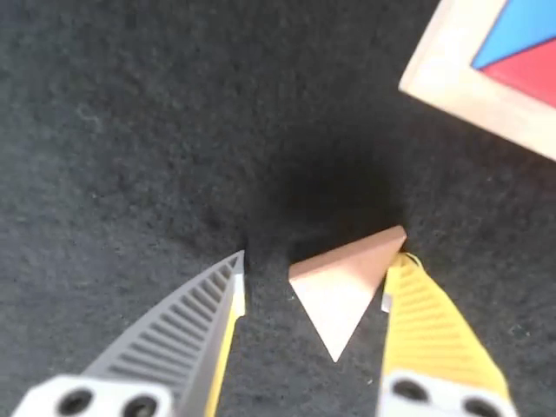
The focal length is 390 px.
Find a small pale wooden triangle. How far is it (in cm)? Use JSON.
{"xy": [334, 284], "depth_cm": 11.8}
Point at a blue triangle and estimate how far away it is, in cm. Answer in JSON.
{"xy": [526, 23], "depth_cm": 8.6}
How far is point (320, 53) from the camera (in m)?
0.098
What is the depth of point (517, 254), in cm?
11.6
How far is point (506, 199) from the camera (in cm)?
10.9
